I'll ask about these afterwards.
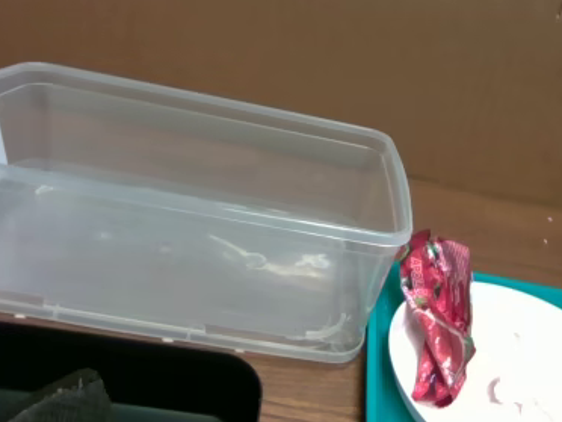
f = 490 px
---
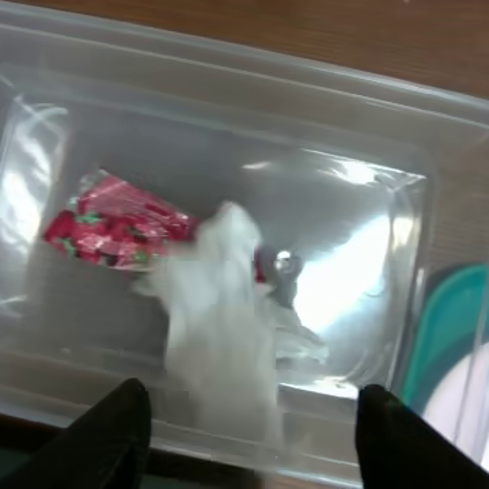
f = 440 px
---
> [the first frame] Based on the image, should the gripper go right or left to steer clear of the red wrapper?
Left.
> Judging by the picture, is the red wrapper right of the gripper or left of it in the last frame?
Left.
